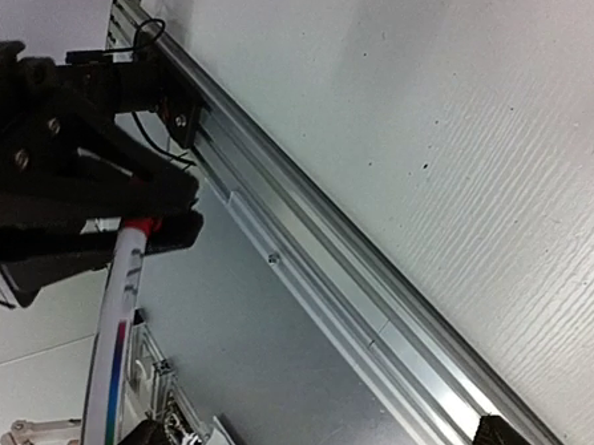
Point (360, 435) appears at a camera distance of 39 cm.
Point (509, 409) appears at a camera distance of 27 cm.
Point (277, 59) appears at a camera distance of 39 cm.
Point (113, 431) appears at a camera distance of 10 cm.
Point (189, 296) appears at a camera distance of 62 cm.
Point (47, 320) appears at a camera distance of 165 cm.
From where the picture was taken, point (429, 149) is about 29 cm away.
